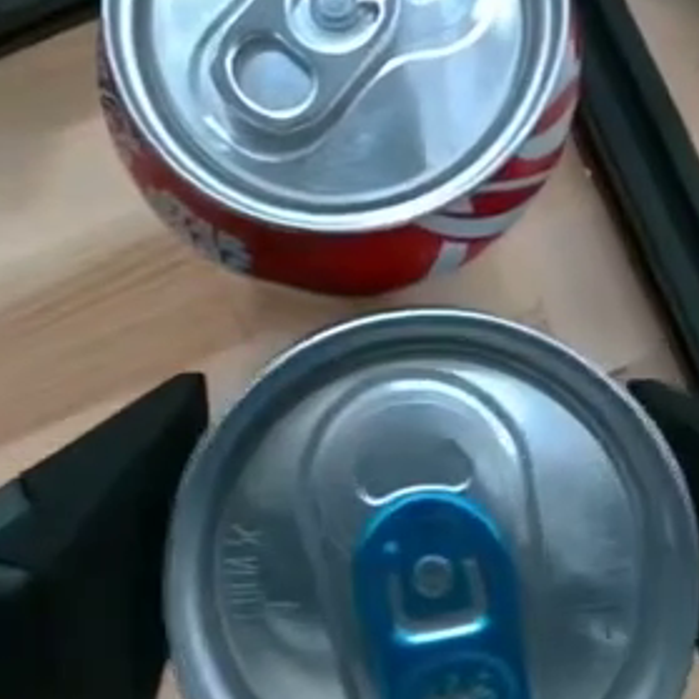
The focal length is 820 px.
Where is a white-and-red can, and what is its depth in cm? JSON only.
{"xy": [341, 58], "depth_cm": 9.1}
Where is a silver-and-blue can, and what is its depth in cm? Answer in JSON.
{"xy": [437, 557], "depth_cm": 7.7}
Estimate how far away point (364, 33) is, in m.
0.092
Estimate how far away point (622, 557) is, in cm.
8.0
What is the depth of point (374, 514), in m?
0.080
